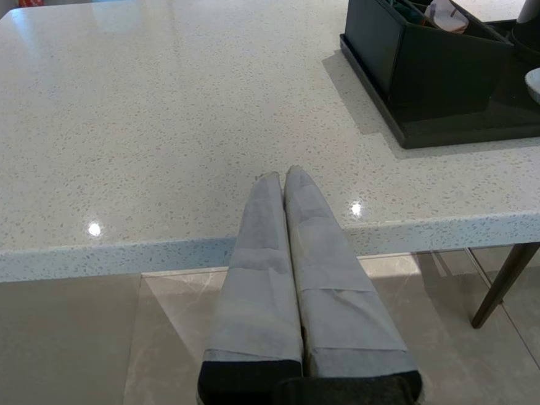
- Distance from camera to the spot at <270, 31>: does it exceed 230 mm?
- yes
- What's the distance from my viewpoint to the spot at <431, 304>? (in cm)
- 119.3 cm
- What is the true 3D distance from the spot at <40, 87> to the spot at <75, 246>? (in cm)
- 23.0 cm
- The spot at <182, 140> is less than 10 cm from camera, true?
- no
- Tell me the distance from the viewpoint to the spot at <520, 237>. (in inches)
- 9.9 in
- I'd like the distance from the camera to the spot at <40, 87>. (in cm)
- 38.0 cm
